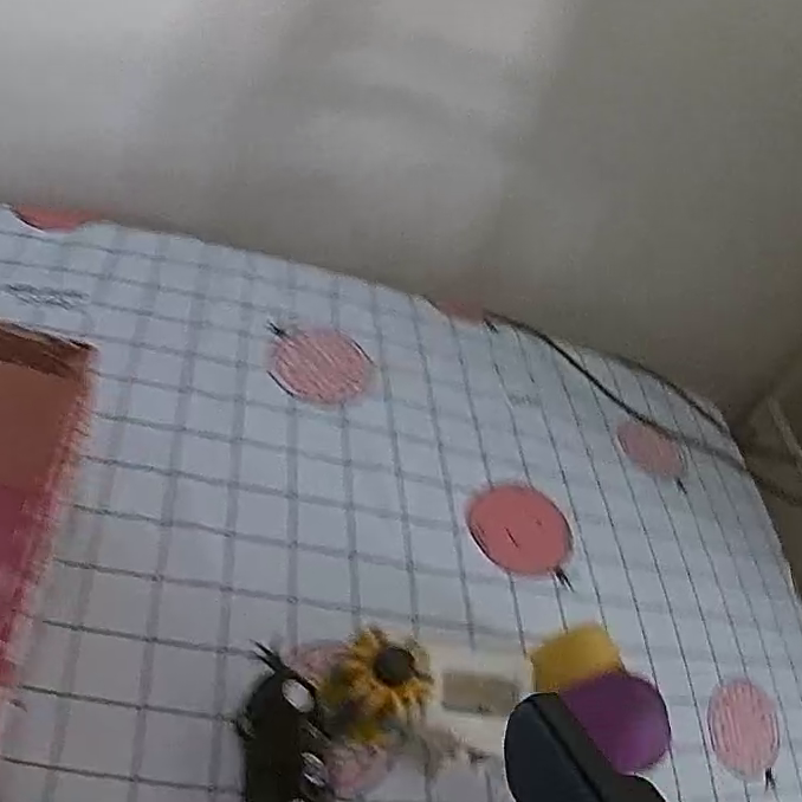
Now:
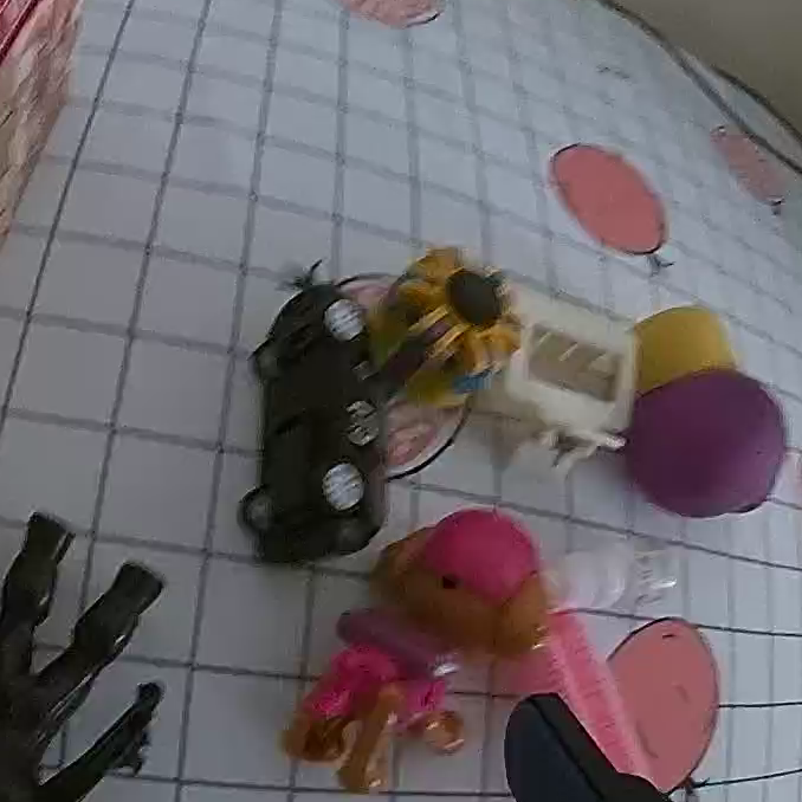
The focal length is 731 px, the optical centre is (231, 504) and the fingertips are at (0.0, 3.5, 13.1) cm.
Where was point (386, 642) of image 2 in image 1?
out of view
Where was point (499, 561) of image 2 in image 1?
out of view
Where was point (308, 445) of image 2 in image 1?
[276, 786]
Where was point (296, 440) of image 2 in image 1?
[268, 782]
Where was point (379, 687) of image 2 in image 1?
out of view
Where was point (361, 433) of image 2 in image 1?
[311, 775]
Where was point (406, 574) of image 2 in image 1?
out of view
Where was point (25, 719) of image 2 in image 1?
out of view
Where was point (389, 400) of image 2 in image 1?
[336, 743]
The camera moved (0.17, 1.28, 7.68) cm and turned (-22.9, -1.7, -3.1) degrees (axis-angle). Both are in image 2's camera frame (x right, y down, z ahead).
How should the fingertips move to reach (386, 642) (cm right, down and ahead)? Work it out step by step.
Match in image 1: out of view, so can't triangulate
Depth by eye ≈ 16.1 cm
Right of the camera = (x − centre x) × depth ÷ focal length = (386 − 231) × 16.1 ÷ 731 = 3.4 cm
Down from the camera = (y − centre y) × depth ÷ focal length = (642 − 504) × 16.1 ÷ 731 = 3.0 cm
From the fingertips = (right, down, depth) − fingertips = (3.4, 3.0, 16.1) − (0.0, 3.5, 13.1) = (3.4, -0.5, 3.0) cm
Between the fingers? no
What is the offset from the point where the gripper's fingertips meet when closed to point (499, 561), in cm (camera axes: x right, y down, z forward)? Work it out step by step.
Match in image 1: out of view, so can't triangulate
Depth by eye ≈ 16.8 cm
Right of the camera ≈ 6.5 cm
Down from the camera ≈ 1.4 cm
From the fingertips = (right, down, depth) − fingertips = (6.5, 1.4, 16.8) − (0.0, 3.5, 13.1) = (6.5, -2.1, 3.7) cm
Between the fingers? no
